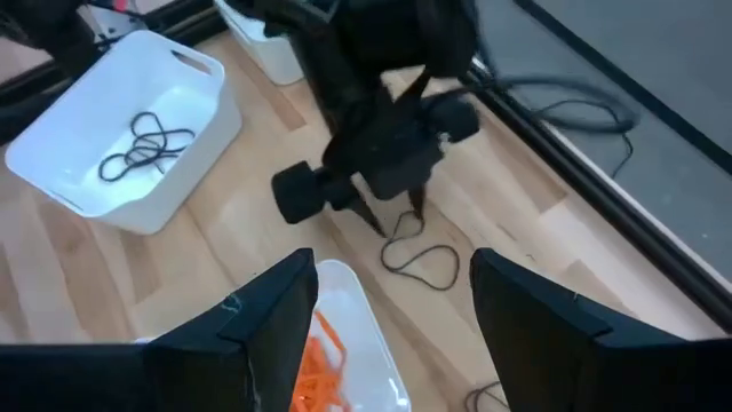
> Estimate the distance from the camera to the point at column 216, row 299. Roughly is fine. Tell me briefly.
About 15 inches.
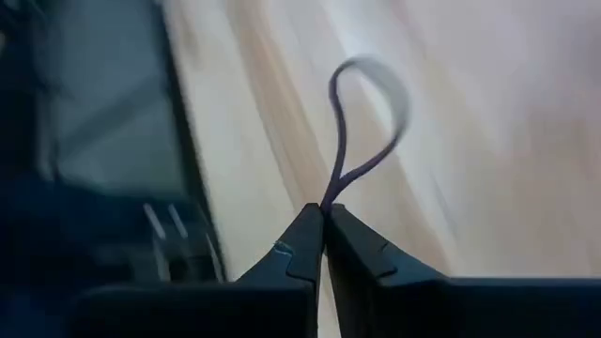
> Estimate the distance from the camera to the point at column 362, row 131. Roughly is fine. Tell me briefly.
About 7 inches.
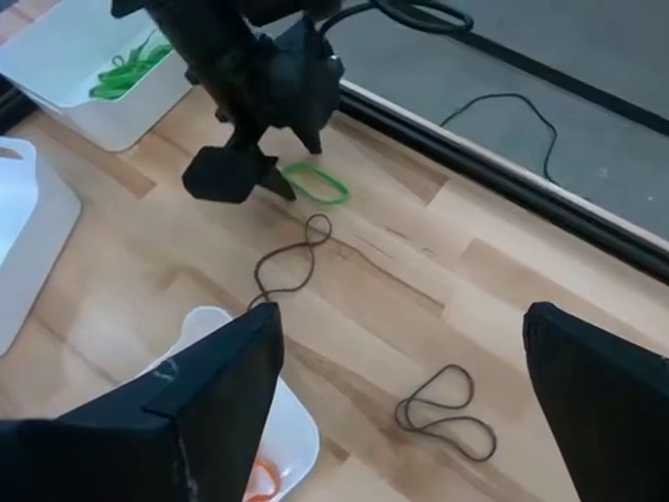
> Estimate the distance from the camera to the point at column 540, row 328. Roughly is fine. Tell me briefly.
About 4 inches.
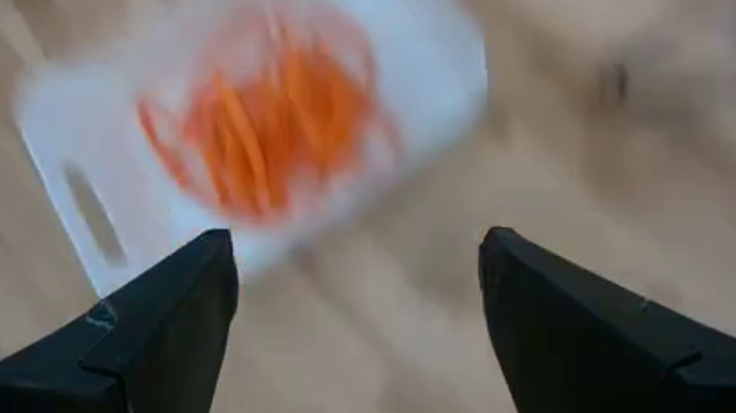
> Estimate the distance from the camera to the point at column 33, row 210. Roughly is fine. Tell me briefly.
About 14 inches.
